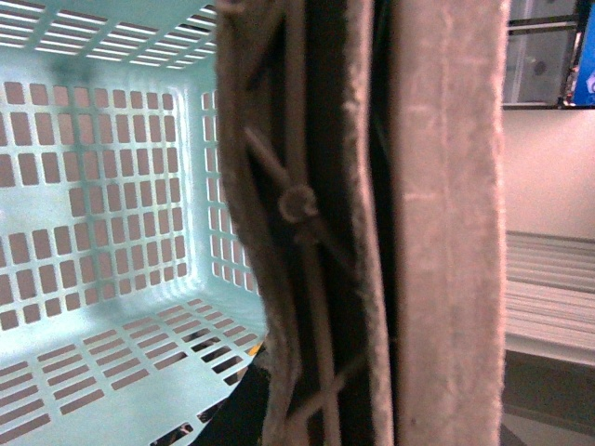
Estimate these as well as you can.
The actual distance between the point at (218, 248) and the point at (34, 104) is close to 0.177m.
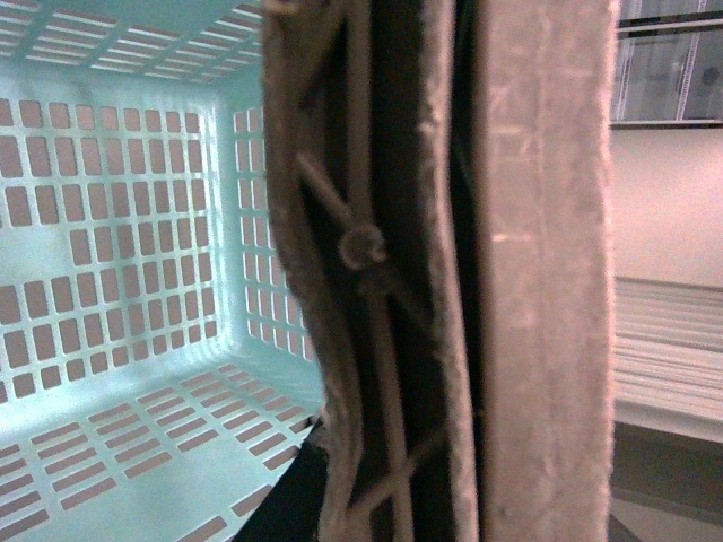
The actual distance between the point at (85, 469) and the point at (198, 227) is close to 0.168m.
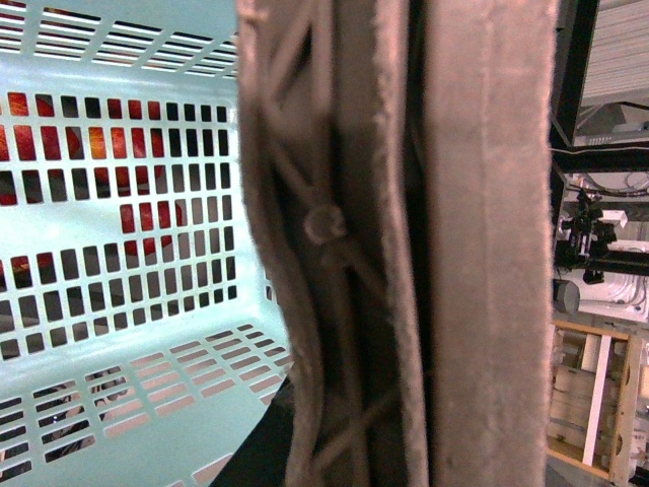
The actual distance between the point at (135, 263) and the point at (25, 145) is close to 0.103m.
